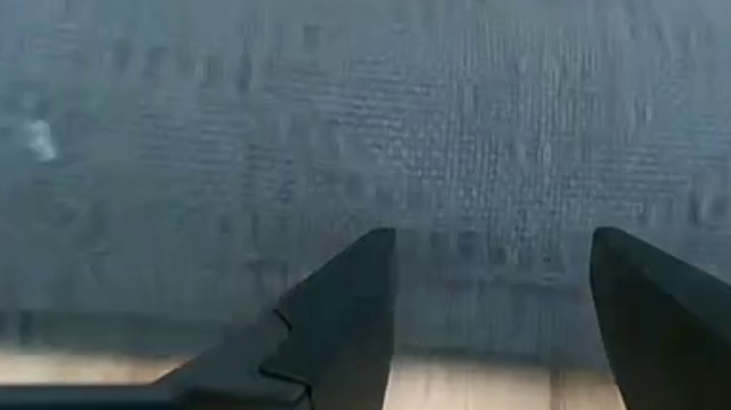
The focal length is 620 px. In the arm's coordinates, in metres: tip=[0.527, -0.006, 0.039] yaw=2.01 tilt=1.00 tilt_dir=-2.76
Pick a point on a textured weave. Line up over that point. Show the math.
Textured weave: at (171, 95)
Going straight down, the gripper lands at: (485, 304)
Gap right in the picture ~ -0.064 m
Gap up in the picture ~ 0.030 m
Picture right, in the arm's axes = (cos(yaw), sin(yaw)) = (cos(2.01), sin(2.01)) = (-0.425, 0.905)
Picture up, in the arm's axes = (-sin(yaw), cos(yaw)) = (-0.905, -0.425)
Move = gap right * picture right + gap up * picture up = -0.064 * (-0.425, 0.905) + 0.030 * (-0.905, -0.425) = (0.000, -0.071) m
New position = tip + move = (0.527, -0.006) + (0.000, -0.071) = (0.527, -0.077) m
Length of the move = sqrt(0.000**2 + (-0.071)**2) = 0.071 m
Lined up already (within 0.02 m)? 0.071 >= 0.02, so no
